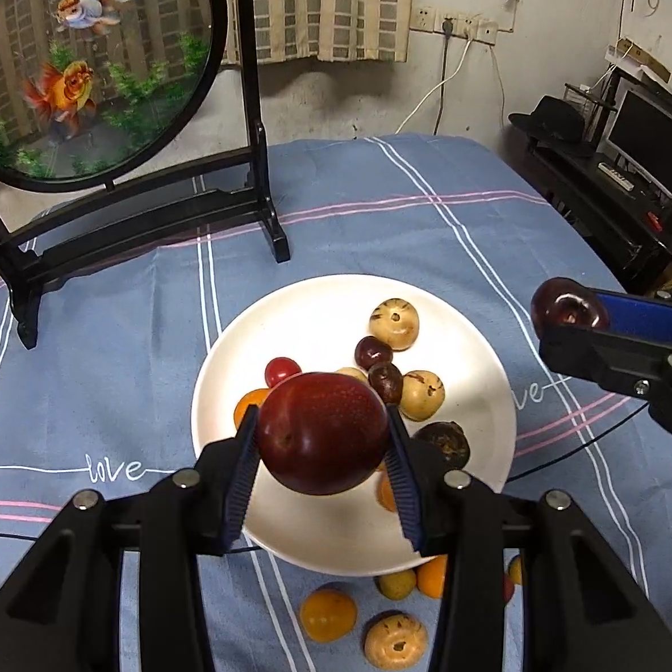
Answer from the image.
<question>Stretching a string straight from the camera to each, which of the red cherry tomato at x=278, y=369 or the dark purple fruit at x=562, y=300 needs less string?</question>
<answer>the dark purple fruit</answer>
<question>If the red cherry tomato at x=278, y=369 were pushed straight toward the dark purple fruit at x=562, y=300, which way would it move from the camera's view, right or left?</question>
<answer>right</answer>
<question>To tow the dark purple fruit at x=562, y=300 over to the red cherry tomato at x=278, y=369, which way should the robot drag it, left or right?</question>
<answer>left</answer>
